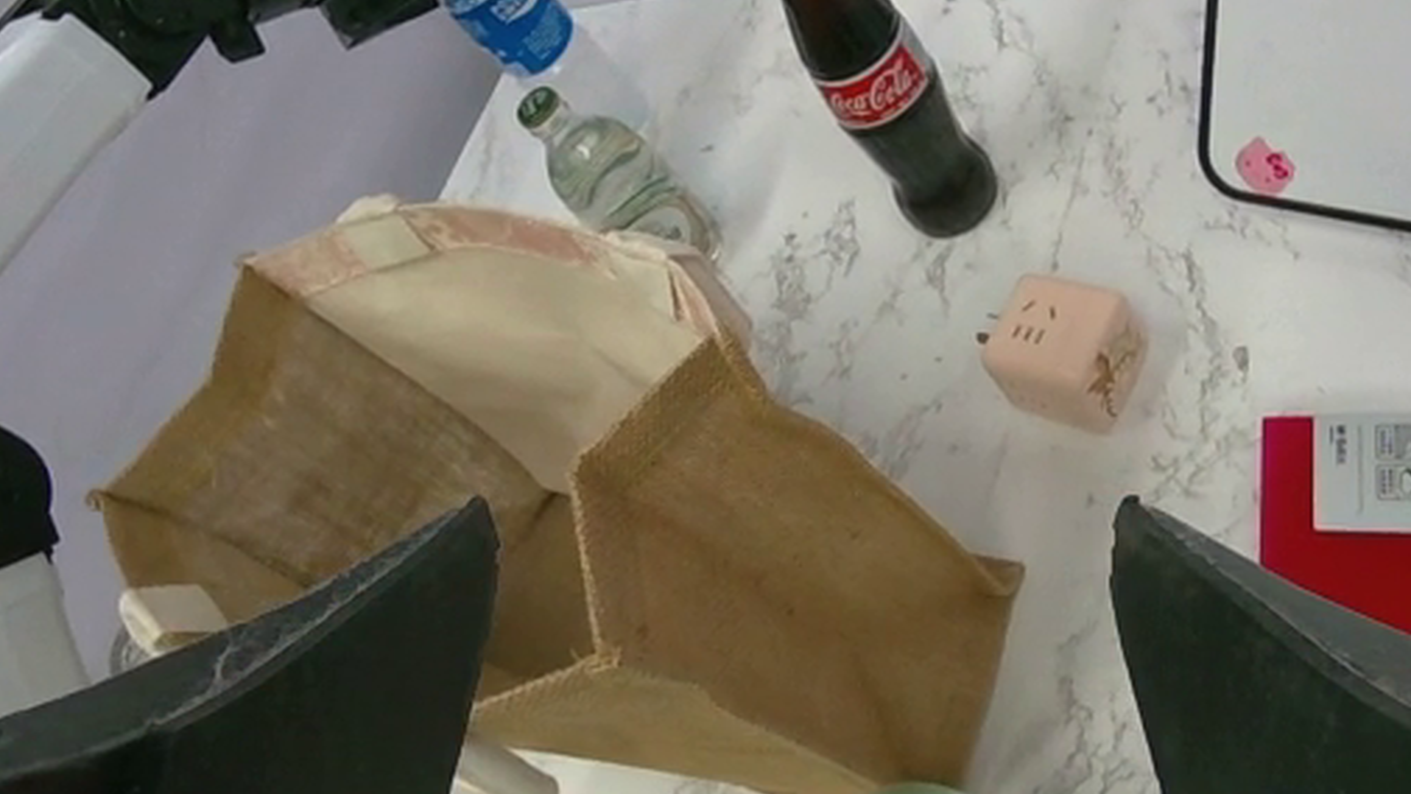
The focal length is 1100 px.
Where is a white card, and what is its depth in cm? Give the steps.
Location: (1392, 473)
Opposite edges: (1406, 415), (1406, 532)
Apparent size = 532 - 415 = 117 px
True size ≈ 5.2 cm
Distance from the camera = focal length · true size / apparent size = 1100 · 5.2 / 117 = 48.9 cm
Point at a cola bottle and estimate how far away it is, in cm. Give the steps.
Location: (864, 57)
Opposite edges: (817, 79), (906, 22)
Apparent size = √((906 - 817)² + (79 - 22)²) = 106 px
True size ≈ 5.3 cm
Distance from the camera = focal length · true size / apparent size = 1100 · 5.3 / 106 = 55.0 cm
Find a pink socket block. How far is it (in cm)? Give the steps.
Location: (1063, 350)
Opposite edges: (996, 326), (1137, 373)
Apparent size = √((1137 - 996)² + (373 - 326)²) = 149 px
True size ≈ 7.5 cm
Distance from the camera = focal length · true size / apparent size = 1100 · 7.5 / 149 = 55.4 cm
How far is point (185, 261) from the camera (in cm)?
83.5
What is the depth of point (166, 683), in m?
0.088
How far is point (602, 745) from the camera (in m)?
0.385
